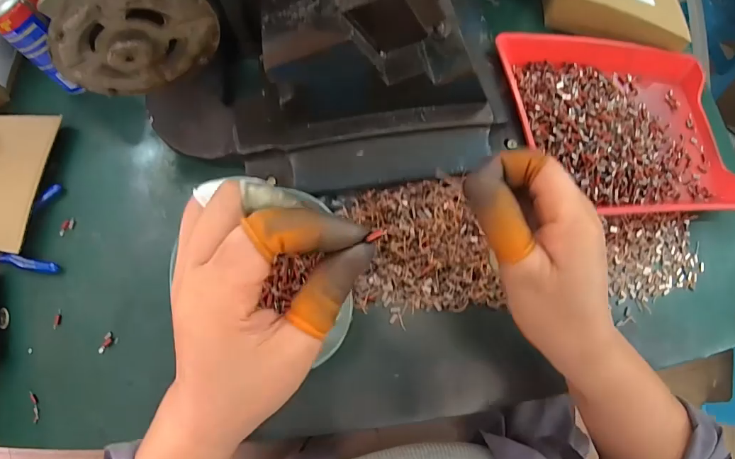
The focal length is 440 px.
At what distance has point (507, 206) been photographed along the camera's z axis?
20.3cm

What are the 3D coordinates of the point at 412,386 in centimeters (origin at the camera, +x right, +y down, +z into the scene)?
(4.6, 15.6, 41.4)

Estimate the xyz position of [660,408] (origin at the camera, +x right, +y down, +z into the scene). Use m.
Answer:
(0.186, 0.103, 0.211)

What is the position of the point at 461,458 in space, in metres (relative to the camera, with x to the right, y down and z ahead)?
(0.070, 0.163, 0.278)

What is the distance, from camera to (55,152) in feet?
1.252

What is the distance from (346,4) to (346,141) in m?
0.108

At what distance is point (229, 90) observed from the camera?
34.3 centimetres

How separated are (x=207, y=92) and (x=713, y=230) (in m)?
0.486

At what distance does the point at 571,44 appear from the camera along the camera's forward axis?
36.6cm

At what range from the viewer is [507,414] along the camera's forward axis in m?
0.371

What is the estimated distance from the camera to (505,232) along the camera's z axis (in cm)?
20.3

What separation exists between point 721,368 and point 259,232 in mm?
1401

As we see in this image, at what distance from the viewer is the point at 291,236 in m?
0.173

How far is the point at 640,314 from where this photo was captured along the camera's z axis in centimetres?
31.2

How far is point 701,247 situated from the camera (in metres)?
0.326

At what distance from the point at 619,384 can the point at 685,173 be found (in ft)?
0.851
